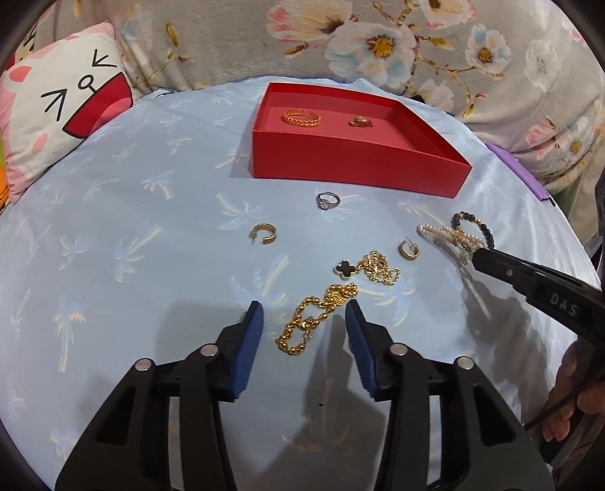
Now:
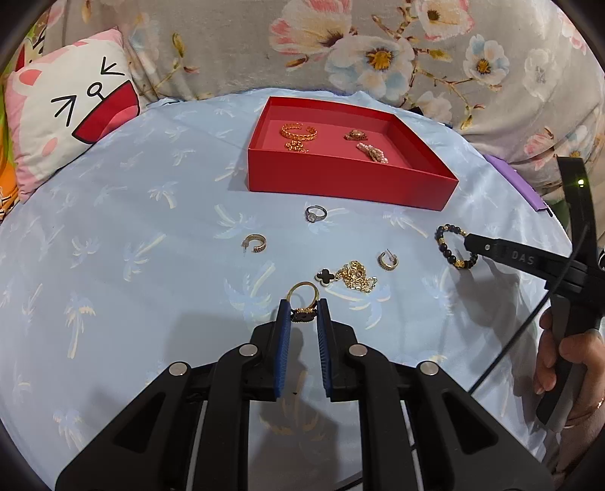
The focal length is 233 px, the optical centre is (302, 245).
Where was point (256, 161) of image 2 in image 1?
[260, 145]
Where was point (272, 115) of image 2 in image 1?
[272, 102]
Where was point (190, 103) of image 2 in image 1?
[185, 93]
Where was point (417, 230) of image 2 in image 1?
[433, 218]
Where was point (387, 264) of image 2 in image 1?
[408, 253]
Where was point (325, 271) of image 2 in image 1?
[345, 263]
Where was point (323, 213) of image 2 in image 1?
[336, 200]
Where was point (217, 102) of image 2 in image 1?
[213, 91]
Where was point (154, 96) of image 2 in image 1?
[147, 88]
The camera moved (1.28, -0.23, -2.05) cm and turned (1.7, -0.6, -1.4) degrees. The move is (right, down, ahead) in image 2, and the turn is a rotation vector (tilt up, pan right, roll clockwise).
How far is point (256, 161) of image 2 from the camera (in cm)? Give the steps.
Same point in image 1: (260, 145)
Lens distortion: too large to triangulate
Estimated depth ≈ 20.9 cm
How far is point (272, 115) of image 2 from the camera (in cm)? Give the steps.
Same point in image 1: (272, 102)
Lens distortion: too large to triangulate
Estimated depth ≈ 38.0 cm
